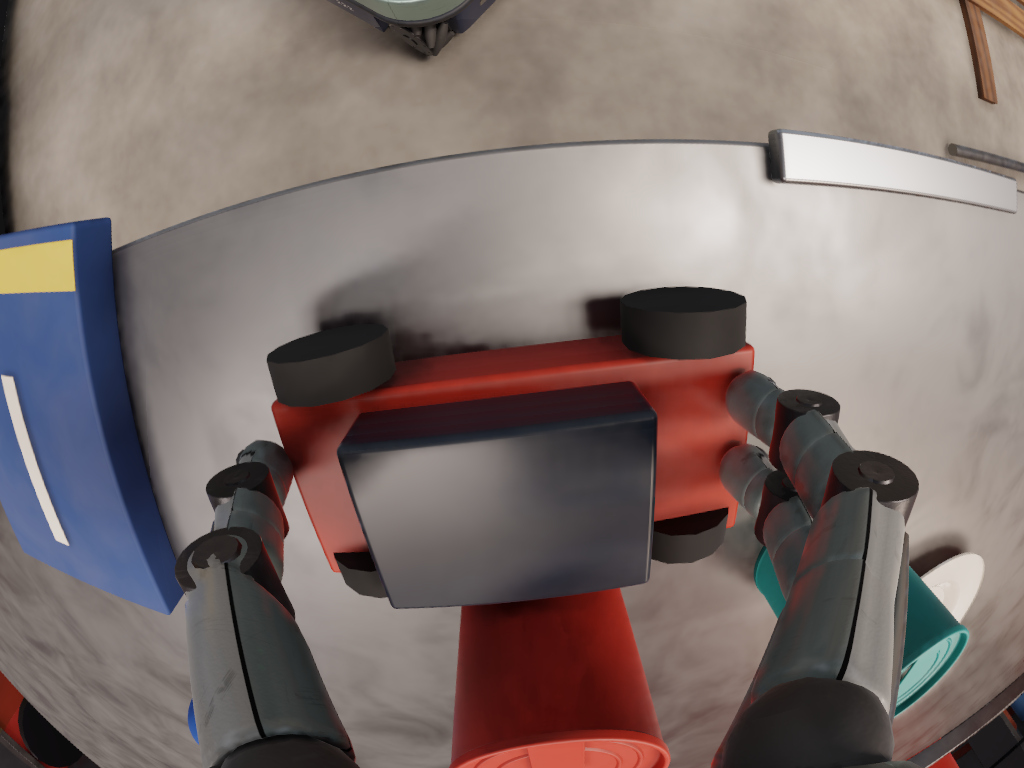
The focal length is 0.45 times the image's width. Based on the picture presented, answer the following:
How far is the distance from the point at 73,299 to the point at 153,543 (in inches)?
4.44

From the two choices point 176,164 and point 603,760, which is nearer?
point 603,760

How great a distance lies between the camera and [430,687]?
0.208m

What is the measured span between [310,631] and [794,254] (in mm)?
262

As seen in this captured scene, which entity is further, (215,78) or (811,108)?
(811,108)

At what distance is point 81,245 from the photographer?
10.7cm

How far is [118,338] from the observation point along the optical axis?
13.5 centimetres

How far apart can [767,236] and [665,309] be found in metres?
0.059

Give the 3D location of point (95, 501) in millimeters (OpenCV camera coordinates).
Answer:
(-178, 50, 139)

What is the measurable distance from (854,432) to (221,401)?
0.253 meters

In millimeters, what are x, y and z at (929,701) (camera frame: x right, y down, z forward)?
(531, 404, 318)

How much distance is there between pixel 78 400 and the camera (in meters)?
0.122

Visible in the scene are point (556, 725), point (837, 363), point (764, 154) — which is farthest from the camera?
point (837, 363)

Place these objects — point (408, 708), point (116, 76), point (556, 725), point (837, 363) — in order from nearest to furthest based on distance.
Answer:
point (556, 725) → point (837, 363) → point (408, 708) → point (116, 76)

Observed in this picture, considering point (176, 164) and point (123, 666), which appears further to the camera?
point (176, 164)

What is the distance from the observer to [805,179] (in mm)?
118

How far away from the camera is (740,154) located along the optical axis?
123 millimetres

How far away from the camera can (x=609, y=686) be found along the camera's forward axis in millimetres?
100

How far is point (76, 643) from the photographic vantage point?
21.9cm

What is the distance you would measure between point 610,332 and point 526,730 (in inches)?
4.53

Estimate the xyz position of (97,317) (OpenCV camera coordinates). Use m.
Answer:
(-0.151, -0.024, 0.121)

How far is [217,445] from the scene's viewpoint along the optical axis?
15.4cm

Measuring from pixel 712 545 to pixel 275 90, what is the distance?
1123 millimetres
